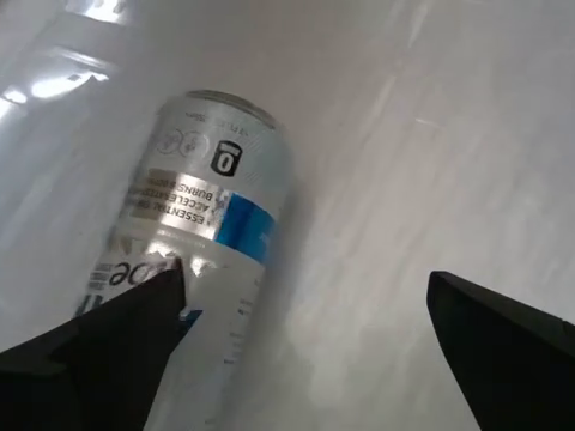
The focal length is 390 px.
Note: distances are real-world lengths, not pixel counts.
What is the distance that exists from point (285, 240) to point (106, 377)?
97 mm

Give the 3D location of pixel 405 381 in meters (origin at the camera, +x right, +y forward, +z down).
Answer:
(0.039, 0.130, 0.055)

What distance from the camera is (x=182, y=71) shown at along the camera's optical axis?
19.7 cm

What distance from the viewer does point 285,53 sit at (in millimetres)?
187

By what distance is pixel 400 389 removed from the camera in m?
0.129

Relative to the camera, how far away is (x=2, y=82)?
224mm

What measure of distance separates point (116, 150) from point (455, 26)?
0.544ft

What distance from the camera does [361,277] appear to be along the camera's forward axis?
14.4cm

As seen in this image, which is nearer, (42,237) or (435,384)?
(435,384)

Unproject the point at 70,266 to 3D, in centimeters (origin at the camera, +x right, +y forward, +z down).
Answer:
(-9.9, 17.0, 2.3)

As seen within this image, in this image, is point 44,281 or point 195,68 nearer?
point 44,281

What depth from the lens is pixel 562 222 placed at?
0.450 feet

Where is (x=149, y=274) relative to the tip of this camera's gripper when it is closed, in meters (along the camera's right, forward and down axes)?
(-0.044, 0.000, -0.003)

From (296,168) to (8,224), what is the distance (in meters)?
0.147

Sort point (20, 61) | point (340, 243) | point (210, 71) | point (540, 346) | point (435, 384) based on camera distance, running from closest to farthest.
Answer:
point (540, 346) < point (435, 384) < point (340, 243) < point (210, 71) < point (20, 61)

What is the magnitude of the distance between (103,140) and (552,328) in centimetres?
19.4

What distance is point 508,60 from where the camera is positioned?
0.162 metres

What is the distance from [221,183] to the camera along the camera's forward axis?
121 millimetres

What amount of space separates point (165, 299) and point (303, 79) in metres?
0.126

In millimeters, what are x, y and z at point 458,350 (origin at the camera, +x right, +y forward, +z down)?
(40, 93, 32)

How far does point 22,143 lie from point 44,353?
0.623 ft

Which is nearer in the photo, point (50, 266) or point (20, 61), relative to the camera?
point (50, 266)

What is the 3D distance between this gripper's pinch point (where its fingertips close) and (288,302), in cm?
3.9

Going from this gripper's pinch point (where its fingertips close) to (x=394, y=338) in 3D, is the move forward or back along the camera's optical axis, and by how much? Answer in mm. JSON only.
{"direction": "forward", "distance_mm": 25}

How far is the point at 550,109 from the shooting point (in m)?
0.151

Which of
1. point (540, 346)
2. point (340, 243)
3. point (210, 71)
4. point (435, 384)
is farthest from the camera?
point (210, 71)

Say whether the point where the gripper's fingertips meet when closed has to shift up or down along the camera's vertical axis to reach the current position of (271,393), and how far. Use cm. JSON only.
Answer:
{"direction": "down", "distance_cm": 4.3}
